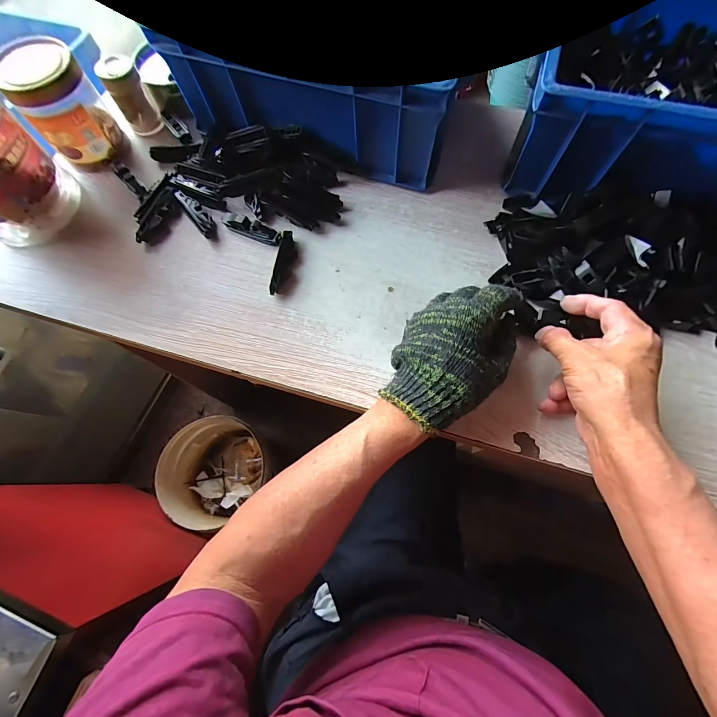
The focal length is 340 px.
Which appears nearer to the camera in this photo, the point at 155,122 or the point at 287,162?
the point at 287,162

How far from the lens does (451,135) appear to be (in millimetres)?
429

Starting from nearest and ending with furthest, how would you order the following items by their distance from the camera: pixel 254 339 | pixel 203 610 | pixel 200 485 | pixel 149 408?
1. pixel 203 610
2. pixel 254 339
3. pixel 200 485
4. pixel 149 408

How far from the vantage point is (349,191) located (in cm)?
43.4

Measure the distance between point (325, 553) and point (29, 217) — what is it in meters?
0.51

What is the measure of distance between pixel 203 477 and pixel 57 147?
2.543 ft

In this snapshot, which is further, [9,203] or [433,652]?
[9,203]

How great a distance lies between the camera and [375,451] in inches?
11.27

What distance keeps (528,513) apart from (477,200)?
95.9 centimetres

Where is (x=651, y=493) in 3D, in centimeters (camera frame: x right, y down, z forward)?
(19.5, 9.0, 22.8)

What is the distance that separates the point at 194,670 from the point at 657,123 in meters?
0.55

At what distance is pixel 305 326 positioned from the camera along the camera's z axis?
0.38 meters

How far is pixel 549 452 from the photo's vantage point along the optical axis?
1.058 feet

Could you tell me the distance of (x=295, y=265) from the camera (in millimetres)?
399

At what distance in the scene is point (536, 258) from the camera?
0.38 meters

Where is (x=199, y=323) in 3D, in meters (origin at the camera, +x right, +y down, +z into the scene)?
(-0.176, -0.039, 0.381)

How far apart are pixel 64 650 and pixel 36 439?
2.771 feet

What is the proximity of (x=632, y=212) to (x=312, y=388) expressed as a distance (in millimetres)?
388

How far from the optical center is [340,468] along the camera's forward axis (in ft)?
0.95

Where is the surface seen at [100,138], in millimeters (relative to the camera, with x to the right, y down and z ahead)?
(-325, -277, 433)

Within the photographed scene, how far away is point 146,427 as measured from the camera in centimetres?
106.2

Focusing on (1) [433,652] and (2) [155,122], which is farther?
(2) [155,122]

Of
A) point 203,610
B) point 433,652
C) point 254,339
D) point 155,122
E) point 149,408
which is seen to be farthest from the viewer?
point 149,408
